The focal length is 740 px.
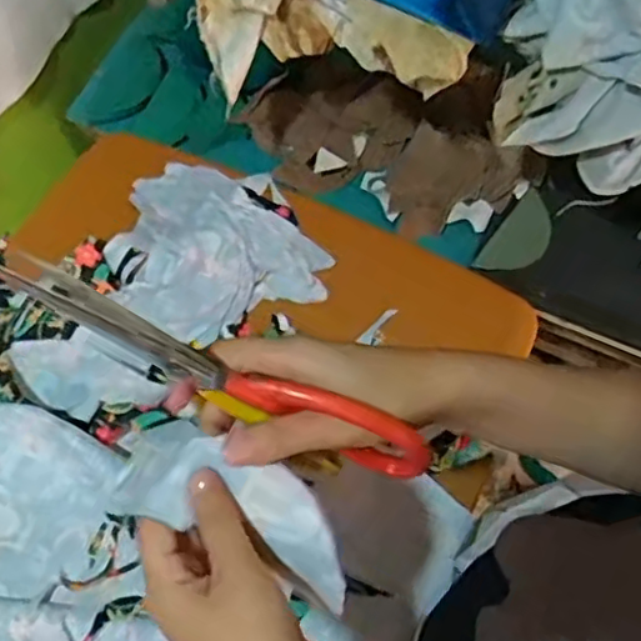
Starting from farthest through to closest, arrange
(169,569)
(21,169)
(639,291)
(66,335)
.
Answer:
(21,169) > (639,291) > (66,335) > (169,569)

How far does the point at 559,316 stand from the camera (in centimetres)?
74.3

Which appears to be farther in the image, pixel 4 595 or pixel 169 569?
pixel 4 595

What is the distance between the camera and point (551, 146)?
1.904 ft

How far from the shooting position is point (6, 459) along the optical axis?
0.583 m

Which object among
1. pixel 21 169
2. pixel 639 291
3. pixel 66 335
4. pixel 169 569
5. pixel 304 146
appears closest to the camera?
pixel 169 569

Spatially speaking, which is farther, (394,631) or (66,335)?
(66,335)

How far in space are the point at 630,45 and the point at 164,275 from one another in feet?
1.332

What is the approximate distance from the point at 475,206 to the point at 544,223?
0.072 m

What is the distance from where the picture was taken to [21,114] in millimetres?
907

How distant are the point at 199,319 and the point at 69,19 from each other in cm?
50.6

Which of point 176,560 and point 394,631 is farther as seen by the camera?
point 394,631

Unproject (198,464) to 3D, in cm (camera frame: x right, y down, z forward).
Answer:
(-5.9, 6.9, 35.6)

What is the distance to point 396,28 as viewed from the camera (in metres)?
0.555

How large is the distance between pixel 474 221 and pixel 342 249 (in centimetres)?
18.0

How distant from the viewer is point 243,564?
1.074 feet

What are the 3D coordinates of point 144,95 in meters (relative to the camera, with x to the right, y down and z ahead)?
(-0.211, -0.270, 0.888)

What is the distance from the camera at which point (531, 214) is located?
76.7cm

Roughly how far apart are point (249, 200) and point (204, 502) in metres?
0.397

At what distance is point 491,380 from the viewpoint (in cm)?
36.3

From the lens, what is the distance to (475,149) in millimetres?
795

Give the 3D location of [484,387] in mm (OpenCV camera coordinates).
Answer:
(80, 33, 360)

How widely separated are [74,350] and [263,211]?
208 millimetres
